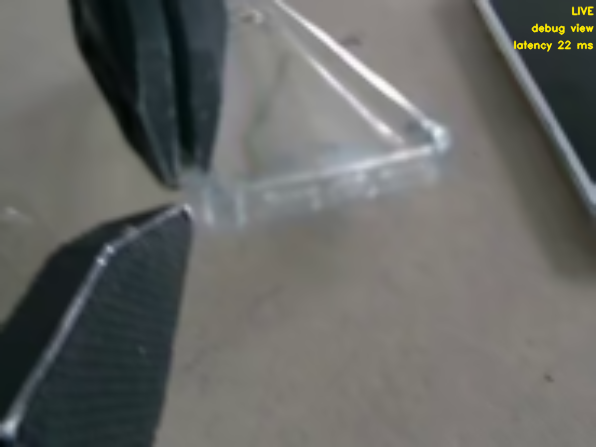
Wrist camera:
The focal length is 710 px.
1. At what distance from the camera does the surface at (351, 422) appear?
14.9 cm.
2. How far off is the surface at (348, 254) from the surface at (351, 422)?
4.2 cm.
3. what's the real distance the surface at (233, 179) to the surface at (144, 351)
11.4 cm.
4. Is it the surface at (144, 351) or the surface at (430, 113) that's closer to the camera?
The surface at (144, 351).
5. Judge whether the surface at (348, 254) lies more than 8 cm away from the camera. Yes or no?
Yes.
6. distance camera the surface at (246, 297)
17.4 cm.
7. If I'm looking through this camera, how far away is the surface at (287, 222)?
18.4 cm.
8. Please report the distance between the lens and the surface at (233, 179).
19.7 cm.
